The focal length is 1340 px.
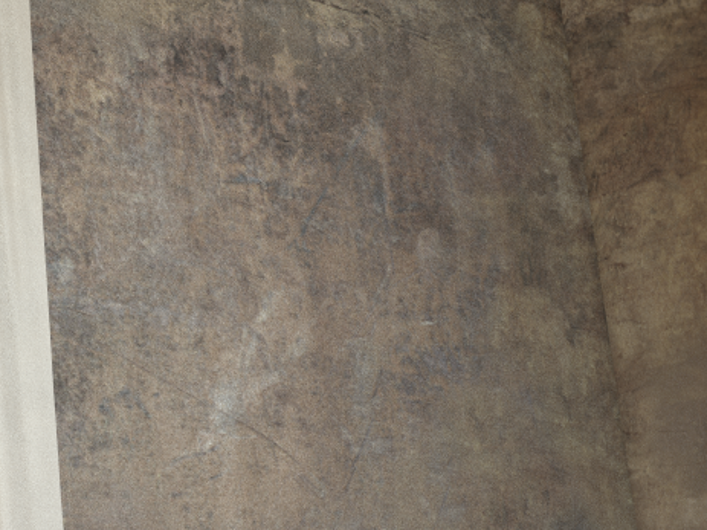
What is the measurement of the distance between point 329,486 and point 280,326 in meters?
0.96

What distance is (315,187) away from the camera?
327 inches

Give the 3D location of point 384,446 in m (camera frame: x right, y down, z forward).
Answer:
(0.17, 1.04, 7.81)

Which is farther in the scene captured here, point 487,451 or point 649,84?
point 649,84

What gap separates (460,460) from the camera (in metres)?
8.07

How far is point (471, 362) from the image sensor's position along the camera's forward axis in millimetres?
8416

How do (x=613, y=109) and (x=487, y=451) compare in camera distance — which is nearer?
(x=487, y=451)

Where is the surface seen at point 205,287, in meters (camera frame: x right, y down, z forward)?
(-0.81, 0.14, 7.60)

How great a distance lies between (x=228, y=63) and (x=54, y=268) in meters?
1.83

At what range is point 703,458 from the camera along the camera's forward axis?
337 inches

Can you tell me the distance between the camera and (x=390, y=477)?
7.75 m

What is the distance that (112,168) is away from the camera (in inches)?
299

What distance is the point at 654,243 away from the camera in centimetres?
921

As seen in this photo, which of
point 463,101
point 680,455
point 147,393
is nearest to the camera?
point 147,393

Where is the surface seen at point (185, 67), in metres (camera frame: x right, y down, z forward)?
(-0.94, -1.08, 8.13)

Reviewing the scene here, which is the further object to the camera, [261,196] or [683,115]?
[683,115]

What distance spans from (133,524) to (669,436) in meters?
3.73

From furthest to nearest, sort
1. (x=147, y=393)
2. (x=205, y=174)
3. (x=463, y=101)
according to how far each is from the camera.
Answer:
(x=463, y=101)
(x=205, y=174)
(x=147, y=393)

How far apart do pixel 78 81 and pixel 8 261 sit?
4.18 ft

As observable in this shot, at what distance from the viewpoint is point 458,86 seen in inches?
365

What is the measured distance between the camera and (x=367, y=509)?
7.58 metres

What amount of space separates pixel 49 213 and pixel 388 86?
2585 millimetres

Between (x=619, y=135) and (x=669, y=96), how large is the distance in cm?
42
